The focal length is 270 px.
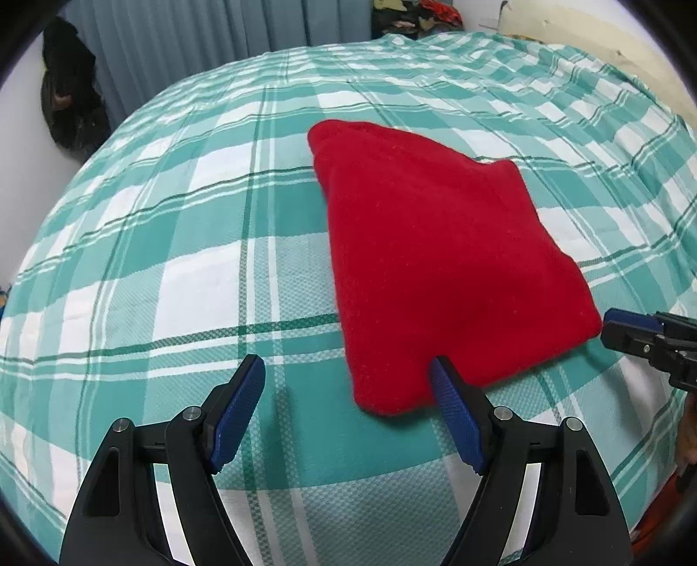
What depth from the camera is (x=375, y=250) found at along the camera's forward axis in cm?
14.9

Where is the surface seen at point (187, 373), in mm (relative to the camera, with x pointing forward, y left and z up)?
(145, 102, -54)

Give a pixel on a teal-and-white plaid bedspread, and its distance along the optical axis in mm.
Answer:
(183,278), 187 mm

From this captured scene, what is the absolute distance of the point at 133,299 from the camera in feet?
0.59

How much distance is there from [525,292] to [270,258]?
17.5 cm

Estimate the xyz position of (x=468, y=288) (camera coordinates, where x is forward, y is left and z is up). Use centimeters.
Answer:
(13.8, -6.8, 0.0)

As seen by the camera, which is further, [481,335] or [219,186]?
[219,186]

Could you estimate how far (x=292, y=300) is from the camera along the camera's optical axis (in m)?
0.17

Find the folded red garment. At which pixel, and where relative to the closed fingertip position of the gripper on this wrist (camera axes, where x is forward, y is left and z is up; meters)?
(435, 261), offset (0.011, -0.050, 0.050)

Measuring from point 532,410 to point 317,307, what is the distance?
0.494 ft

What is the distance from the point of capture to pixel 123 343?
0.518ft

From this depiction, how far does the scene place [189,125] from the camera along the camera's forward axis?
1.260 ft

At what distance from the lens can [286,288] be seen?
6.84 inches

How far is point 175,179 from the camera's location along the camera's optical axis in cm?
27.2

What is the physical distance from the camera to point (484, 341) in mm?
134

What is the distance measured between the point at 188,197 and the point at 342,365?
243 mm

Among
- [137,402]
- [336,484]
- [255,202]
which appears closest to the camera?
[336,484]

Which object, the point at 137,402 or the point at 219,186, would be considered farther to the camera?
the point at 219,186

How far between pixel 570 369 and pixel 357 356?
0.493 feet
